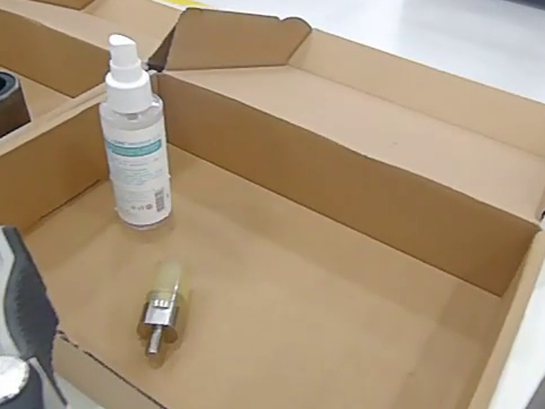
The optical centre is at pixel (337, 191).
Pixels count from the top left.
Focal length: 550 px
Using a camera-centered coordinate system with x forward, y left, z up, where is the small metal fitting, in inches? [12.8, 3.9, -3.0]
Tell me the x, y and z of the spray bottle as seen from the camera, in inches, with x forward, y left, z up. [14.7, 5.1, 1.1]
